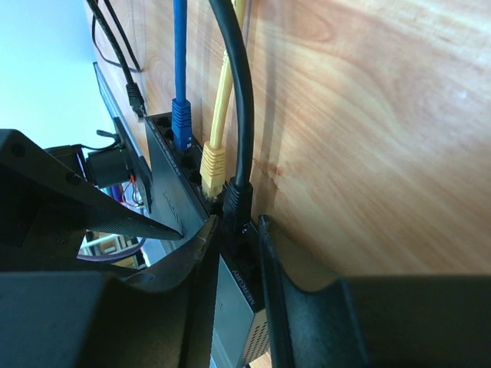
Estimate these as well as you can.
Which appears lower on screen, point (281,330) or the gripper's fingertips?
point (281,330)
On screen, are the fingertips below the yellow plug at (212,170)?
yes
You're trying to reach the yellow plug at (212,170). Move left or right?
left
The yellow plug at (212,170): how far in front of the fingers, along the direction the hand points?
~24 mm
